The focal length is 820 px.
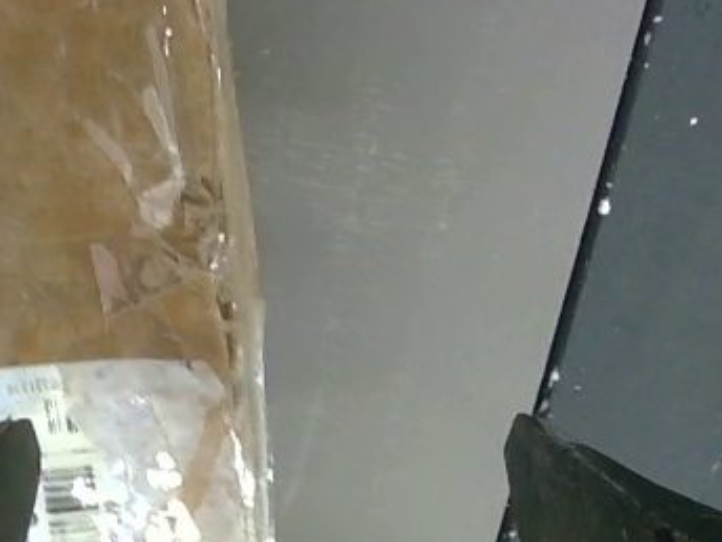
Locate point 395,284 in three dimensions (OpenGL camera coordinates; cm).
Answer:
(0.9, -0.4, -24.2)

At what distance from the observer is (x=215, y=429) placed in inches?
6.26

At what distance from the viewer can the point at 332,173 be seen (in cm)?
22.9

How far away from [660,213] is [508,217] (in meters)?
0.046

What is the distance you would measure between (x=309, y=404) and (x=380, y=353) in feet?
0.086

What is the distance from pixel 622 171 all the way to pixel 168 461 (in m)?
0.158

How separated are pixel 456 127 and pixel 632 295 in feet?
0.252

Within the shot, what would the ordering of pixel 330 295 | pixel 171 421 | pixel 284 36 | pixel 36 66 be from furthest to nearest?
1. pixel 330 295
2. pixel 284 36
3. pixel 171 421
4. pixel 36 66

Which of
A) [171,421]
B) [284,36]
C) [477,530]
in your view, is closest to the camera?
[171,421]

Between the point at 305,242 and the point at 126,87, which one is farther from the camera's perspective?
the point at 305,242

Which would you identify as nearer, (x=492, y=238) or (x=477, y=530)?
(x=492, y=238)

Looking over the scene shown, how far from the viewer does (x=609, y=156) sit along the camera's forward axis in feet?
0.809

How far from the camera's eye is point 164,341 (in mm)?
153

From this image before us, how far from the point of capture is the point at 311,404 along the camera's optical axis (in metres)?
0.245

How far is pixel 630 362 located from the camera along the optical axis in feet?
0.867

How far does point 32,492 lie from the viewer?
139 mm

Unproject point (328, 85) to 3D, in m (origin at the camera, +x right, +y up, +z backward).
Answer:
(-0.009, 0.049, -0.222)

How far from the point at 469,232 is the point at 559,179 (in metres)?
0.030

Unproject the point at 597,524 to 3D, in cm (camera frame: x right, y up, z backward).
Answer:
(3.1, -3.3, -10.8)

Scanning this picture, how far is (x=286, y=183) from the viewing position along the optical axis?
22.6 centimetres

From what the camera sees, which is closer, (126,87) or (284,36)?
(126,87)

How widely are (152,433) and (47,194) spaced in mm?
50

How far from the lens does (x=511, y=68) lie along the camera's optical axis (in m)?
0.233
